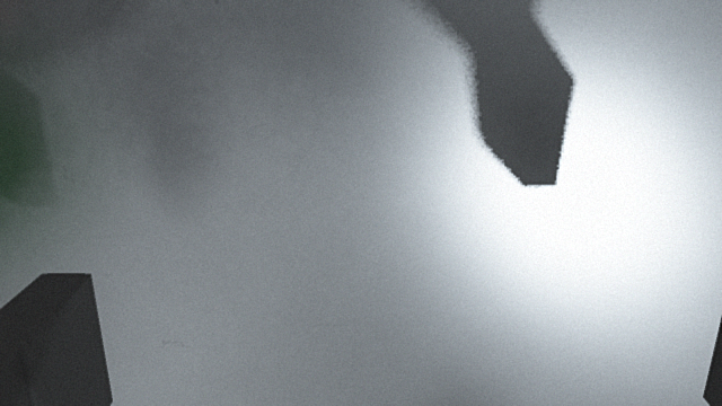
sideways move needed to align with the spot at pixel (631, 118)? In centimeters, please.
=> Right: 4.7cm
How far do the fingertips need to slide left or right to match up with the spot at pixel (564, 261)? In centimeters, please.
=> Right: 3.8cm
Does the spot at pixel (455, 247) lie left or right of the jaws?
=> Right
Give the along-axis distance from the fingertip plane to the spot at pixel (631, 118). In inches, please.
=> 1.6in
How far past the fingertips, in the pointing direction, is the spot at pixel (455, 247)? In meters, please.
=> 0.041m
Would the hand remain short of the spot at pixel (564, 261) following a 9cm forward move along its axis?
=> No
